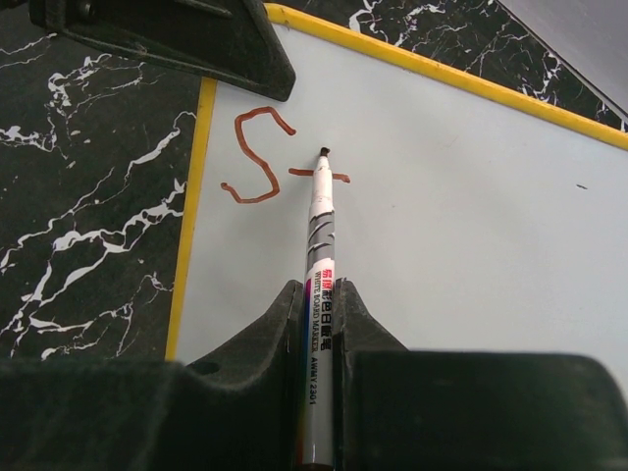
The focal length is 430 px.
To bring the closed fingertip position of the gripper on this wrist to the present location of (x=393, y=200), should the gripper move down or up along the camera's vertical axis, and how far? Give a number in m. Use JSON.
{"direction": "up", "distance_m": 0.036}

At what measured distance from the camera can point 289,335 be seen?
98mm

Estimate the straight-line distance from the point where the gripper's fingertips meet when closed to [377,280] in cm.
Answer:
9.7

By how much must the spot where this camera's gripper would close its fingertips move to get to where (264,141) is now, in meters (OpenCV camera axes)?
(-0.025, -0.062, 0.048)

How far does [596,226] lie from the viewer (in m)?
0.208

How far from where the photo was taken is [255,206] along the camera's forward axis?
218mm

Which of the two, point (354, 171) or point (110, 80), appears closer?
point (354, 171)

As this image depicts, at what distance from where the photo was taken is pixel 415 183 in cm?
20.3

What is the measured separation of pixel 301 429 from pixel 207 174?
13.8 centimetres

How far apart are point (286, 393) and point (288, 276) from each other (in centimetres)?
15.7

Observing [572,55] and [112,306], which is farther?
[572,55]

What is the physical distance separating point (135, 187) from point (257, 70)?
23.9 centimetres

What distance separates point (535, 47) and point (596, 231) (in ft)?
1.273

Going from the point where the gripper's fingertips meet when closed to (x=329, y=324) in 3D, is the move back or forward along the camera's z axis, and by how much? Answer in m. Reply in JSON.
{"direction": "back", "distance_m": 0.021}

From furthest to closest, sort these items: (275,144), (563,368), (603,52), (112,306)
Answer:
(603,52), (112,306), (275,144), (563,368)

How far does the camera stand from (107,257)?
1.145 ft

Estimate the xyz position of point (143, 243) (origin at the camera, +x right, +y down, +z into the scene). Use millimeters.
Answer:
(-139, 7, 357)

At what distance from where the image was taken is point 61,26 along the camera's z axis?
0.462ft

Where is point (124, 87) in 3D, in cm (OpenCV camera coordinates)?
(-16.6, -12.9, 38.3)

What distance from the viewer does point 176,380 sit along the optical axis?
1.47 inches

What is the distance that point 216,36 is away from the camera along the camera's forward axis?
0.512ft

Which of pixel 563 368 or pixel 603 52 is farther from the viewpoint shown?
pixel 603 52

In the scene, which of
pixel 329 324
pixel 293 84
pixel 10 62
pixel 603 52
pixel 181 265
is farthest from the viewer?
pixel 603 52

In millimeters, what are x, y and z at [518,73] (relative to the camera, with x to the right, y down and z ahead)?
(241, -192, 485)

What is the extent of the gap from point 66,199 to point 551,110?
349mm

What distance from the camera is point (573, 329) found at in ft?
0.824

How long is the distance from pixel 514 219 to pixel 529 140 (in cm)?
4.3
